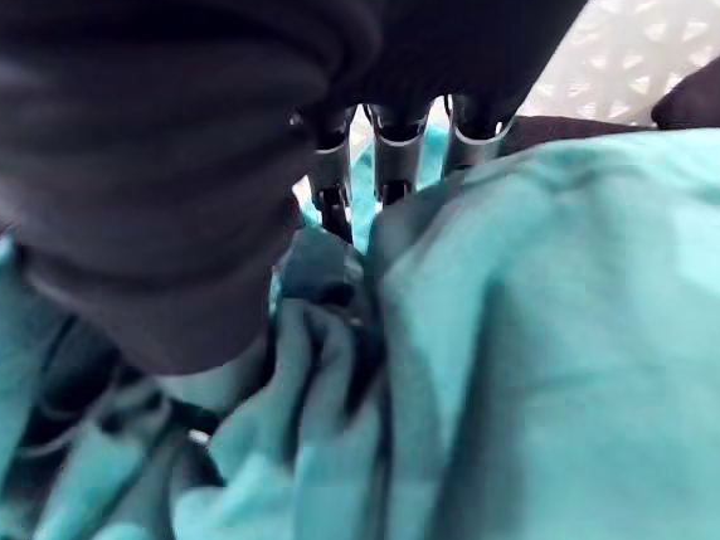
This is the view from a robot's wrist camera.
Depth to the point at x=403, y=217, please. About 10.2 cm.
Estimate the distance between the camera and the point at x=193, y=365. About 7.1 cm.
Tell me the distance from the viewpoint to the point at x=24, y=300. About 5.8 cm.
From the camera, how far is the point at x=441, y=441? About 7.3 cm.
